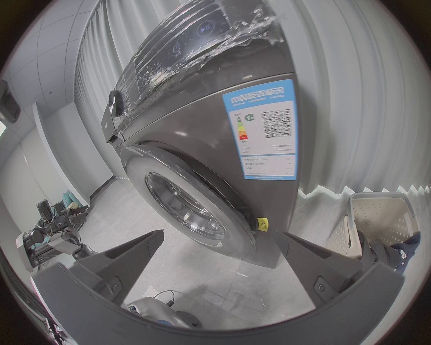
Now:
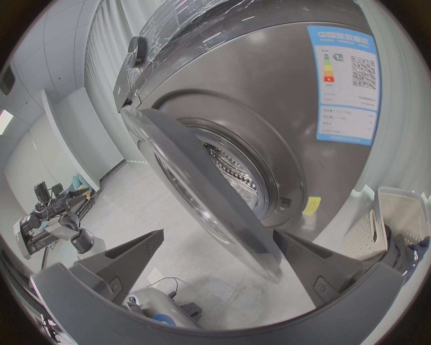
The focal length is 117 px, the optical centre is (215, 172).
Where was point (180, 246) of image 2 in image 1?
[171, 260]
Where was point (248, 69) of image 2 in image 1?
[188, 132]
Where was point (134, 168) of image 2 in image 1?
[124, 184]
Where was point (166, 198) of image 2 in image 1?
[156, 215]
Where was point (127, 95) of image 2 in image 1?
[113, 133]
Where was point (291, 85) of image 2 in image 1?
[218, 143]
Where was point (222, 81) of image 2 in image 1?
[175, 139]
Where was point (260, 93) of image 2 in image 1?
[199, 149]
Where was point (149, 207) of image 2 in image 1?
[140, 225]
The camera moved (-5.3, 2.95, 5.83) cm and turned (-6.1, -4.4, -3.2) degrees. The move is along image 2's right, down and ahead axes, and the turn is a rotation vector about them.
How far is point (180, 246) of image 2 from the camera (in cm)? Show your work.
In image 1: (171, 260)
Lens distortion: too large to triangulate
Depth ≈ 65.7 cm
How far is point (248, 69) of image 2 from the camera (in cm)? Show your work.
In image 1: (188, 132)
Lens distortion: too large to triangulate
Depth ≈ 8.8 cm
